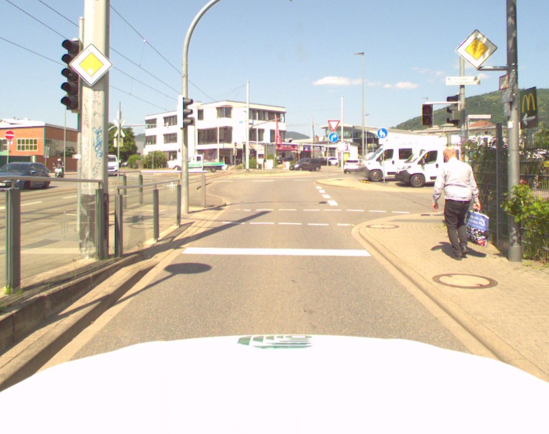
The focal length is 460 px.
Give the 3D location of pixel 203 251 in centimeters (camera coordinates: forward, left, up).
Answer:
(786, 120, -55)

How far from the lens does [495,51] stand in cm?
628

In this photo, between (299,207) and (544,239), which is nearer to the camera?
(544,239)

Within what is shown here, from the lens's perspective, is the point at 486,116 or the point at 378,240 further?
the point at 486,116

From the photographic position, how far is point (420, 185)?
2489cm

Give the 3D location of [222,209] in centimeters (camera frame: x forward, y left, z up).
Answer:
(1420, 159, 26)

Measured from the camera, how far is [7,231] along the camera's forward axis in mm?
4079

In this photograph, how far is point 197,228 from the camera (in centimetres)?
1025

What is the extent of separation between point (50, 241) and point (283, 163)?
62836 mm

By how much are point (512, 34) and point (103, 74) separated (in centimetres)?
583

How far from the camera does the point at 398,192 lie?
21930 mm

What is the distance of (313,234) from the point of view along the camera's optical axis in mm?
9774

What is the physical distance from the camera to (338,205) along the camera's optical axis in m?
15.6

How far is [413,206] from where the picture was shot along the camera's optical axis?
15.8 m

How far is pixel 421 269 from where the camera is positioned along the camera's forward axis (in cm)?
642

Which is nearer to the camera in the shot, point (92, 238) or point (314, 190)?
point (92, 238)

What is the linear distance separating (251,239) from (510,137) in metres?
4.94

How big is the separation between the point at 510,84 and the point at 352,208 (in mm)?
8527

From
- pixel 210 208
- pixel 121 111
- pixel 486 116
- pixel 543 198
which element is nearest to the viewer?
pixel 543 198

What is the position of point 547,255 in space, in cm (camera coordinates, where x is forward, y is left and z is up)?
(657, -381, -51)

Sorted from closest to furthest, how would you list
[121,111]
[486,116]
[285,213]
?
[285,213]
[486,116]
[121,111]

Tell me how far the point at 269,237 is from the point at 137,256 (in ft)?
10.2

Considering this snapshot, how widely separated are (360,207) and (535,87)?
20.4 feet
